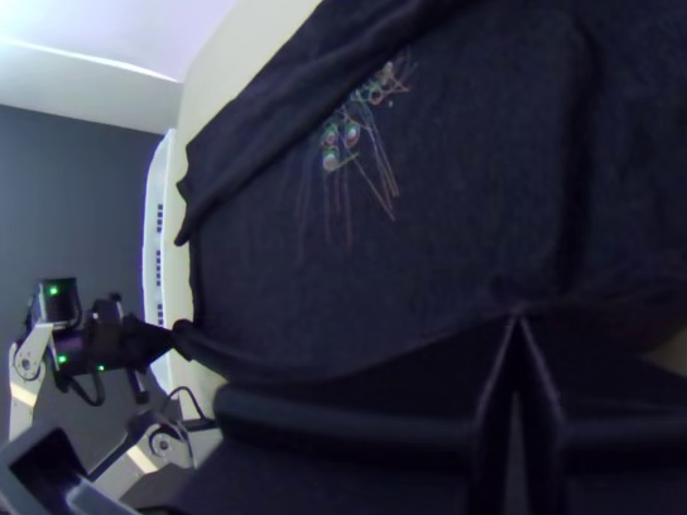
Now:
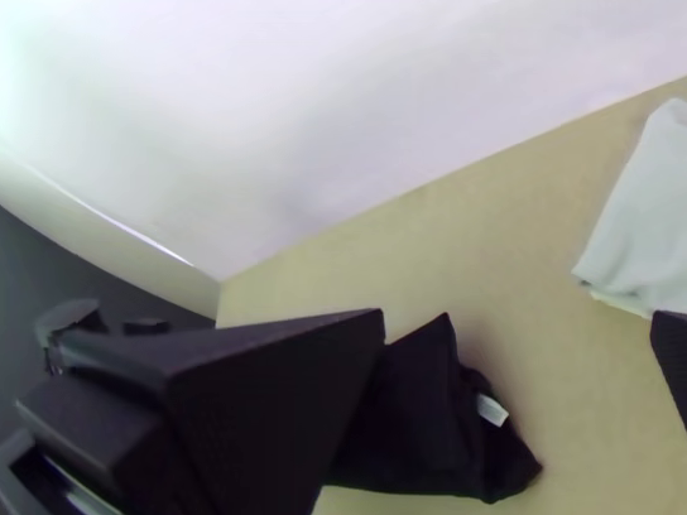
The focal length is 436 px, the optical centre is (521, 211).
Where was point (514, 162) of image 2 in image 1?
out of view
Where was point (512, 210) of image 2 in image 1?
out of view
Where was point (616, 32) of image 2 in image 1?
out of view
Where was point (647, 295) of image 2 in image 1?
out of view
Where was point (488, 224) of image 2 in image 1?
out of view
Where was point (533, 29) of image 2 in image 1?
out of view
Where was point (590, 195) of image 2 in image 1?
out of view
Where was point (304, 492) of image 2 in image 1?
on the gripper
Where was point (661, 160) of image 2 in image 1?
out of view
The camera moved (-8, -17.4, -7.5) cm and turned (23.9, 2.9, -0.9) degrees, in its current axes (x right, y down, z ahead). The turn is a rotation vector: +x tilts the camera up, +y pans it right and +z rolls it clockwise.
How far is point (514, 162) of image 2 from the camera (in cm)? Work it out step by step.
In image 1: out of view, so can't triangulate
Depth: about 50.1 cm
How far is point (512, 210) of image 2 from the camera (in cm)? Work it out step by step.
In image 1: out of view, so can't triangulate
Depth: about 47.2 cm
